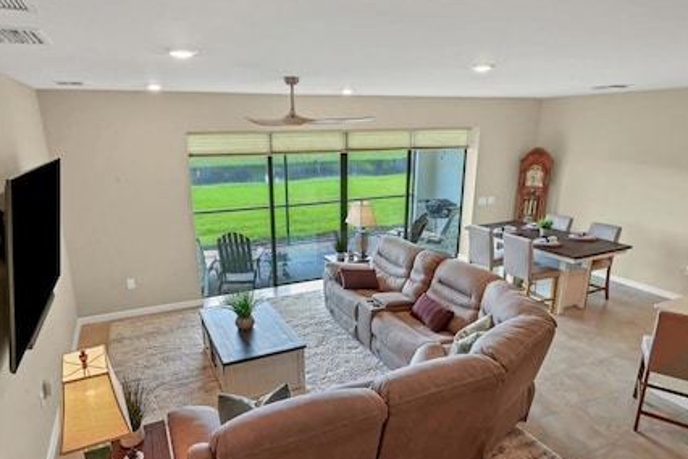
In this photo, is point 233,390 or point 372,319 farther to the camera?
point 372,319

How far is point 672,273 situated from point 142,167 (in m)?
6.70

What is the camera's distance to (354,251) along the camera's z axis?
5.90 metres

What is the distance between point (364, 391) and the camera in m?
2.15

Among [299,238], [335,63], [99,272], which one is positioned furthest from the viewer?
[299,238]

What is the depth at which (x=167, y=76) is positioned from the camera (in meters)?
3.51

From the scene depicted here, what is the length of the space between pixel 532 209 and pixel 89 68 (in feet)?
21.4

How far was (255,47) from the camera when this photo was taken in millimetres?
2366

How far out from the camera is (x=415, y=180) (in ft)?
23.3

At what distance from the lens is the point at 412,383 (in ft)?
7.34

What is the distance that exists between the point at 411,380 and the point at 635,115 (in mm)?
5679

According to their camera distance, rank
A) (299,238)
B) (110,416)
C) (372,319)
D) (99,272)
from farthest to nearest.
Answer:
(299,238) > (99,272) > (372,319) > (110,416)

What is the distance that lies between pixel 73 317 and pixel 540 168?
689 centimetres

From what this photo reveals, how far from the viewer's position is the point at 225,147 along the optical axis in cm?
541

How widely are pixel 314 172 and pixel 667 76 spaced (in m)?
3.92

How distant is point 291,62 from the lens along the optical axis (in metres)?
2.87

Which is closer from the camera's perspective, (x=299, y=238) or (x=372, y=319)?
(x=372, y=319)

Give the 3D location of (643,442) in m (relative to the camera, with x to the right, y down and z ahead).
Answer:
(2.13, 1.52, 3.13)

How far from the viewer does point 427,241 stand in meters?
7.56

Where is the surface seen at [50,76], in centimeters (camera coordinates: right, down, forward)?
(-226, -116, 336)

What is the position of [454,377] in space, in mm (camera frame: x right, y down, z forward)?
(583, 789, 2313)

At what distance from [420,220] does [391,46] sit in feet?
15.8

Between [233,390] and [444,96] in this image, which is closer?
[233,390]
